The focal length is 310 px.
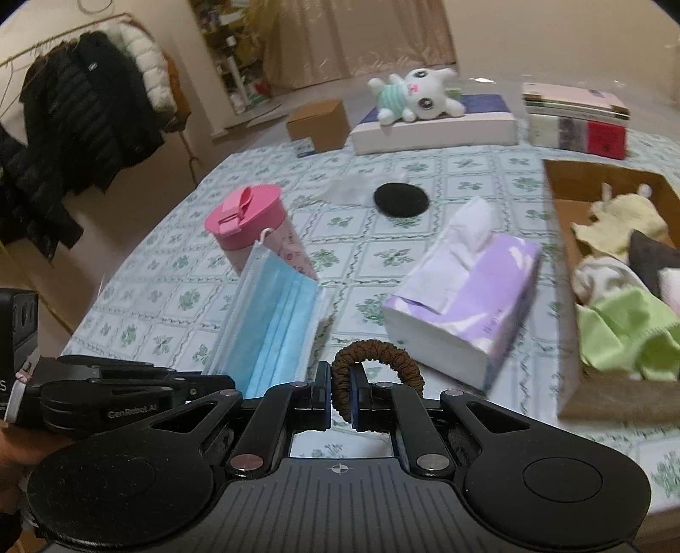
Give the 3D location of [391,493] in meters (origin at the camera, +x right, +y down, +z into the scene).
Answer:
(0.009, 0.035, 0.048)

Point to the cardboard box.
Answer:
(561, 213)

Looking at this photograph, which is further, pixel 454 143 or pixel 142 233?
pixel 142 233

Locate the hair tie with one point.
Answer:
(374, 354)

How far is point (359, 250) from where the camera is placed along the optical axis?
42.5 cm

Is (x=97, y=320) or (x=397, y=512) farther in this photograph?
(x=97, y=320)

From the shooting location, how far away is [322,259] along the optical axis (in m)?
0.435

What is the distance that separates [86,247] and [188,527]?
1.689m

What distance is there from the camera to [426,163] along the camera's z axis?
55.1 centimetres

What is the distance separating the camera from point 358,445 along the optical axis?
0.791 feet

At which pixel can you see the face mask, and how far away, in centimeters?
(272, 315), 27.6 centimeters

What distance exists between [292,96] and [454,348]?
2192 millimetres

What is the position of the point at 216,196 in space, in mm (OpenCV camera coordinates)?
(-310, -247, 740)

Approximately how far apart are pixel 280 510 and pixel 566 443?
63mm

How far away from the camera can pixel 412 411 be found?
0.257 ft

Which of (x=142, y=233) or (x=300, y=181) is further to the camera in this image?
(x=142, y=233)

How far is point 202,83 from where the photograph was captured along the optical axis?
1523 mm

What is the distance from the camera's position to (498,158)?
0.496m

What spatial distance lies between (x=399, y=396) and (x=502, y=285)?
0.180 metres

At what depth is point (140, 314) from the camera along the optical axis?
480 millimetres
